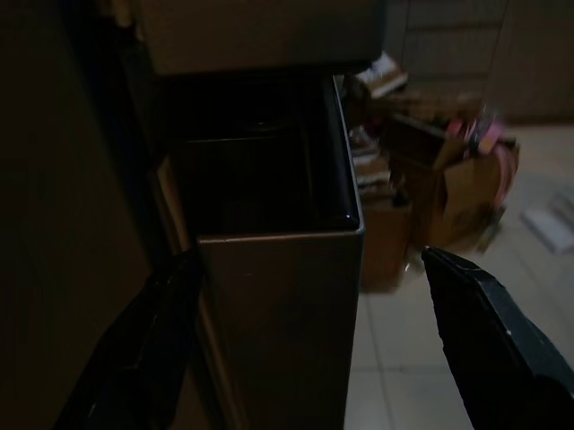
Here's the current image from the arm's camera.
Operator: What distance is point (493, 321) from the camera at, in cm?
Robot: 7.4 cm
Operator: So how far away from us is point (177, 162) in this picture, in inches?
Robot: 3.9 in
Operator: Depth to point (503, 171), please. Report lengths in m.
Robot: 1.055 m
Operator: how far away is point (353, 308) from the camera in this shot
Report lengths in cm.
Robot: 11.5 cm
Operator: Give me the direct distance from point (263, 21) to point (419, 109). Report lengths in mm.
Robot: 1066 mm
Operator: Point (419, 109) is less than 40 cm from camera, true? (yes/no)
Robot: no
